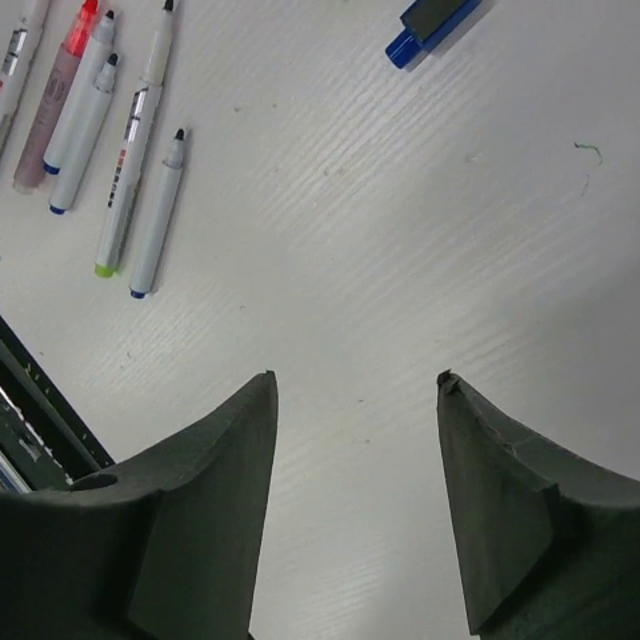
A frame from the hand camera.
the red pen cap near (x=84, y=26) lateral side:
left
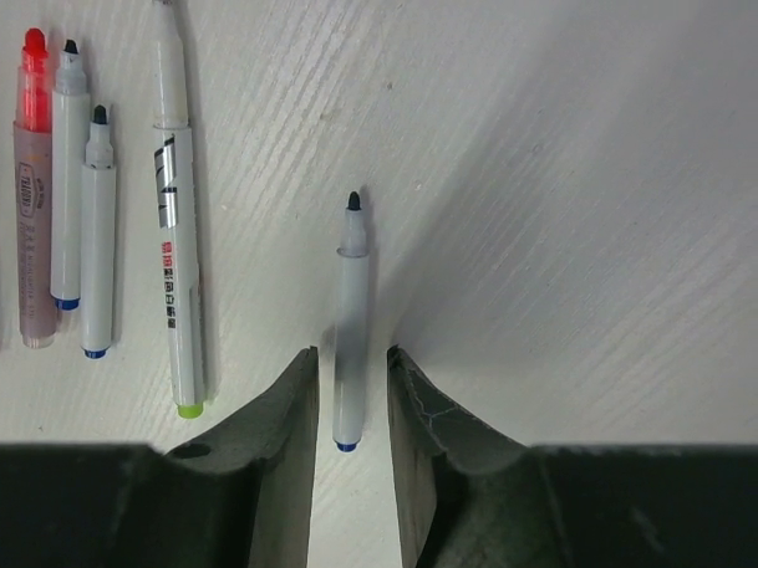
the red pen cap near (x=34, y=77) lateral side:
left
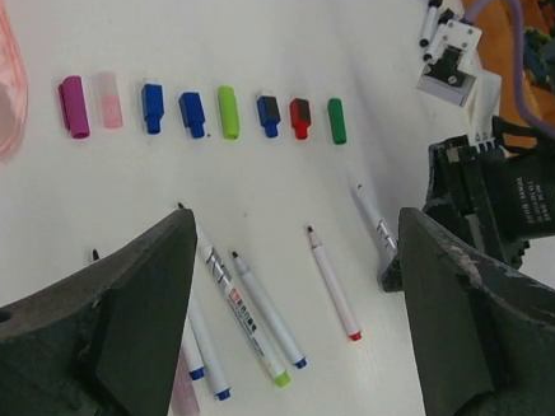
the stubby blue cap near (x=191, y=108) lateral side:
left
